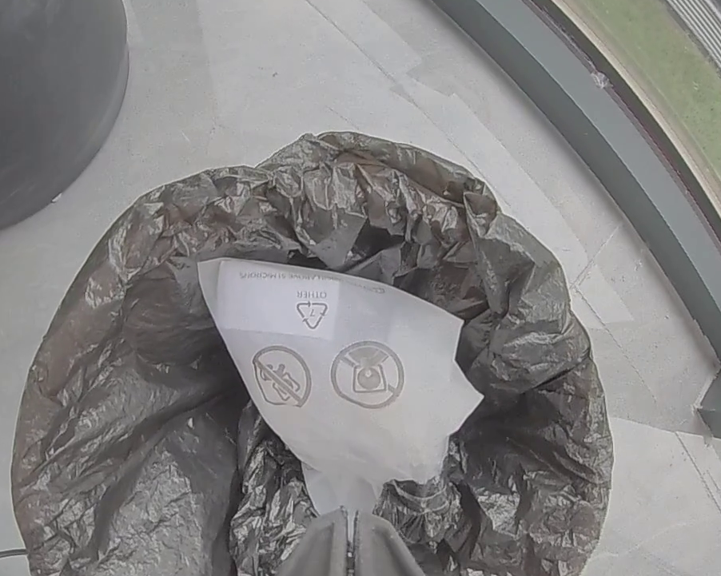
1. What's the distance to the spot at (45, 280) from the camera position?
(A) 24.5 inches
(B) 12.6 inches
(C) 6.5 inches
B
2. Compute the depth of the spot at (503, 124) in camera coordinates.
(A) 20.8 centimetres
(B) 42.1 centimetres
B
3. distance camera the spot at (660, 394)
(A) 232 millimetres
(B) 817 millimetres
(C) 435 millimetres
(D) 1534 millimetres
C
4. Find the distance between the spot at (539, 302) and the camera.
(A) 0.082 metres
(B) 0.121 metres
B
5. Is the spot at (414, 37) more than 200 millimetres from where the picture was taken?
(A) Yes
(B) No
A
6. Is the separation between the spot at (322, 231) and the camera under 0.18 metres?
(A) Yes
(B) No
A
